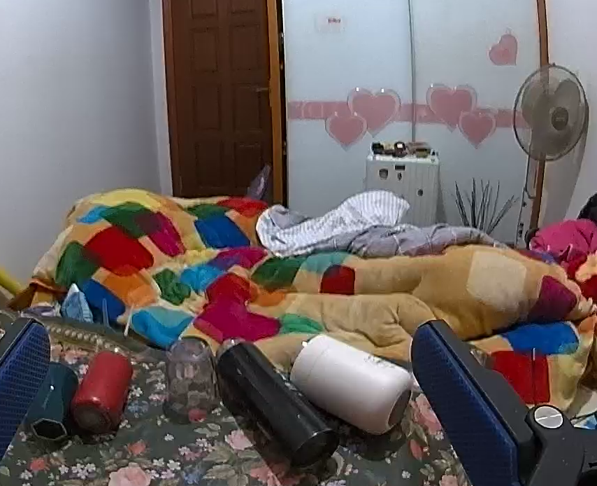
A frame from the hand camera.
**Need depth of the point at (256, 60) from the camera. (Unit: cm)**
278.8 cm.

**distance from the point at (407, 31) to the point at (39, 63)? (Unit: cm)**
189.7 cm.

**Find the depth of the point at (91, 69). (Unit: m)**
2.118 m.

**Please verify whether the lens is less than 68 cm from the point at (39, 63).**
No.

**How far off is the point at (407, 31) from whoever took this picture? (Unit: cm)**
206.9 cm.

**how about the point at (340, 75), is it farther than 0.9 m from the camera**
Yes.

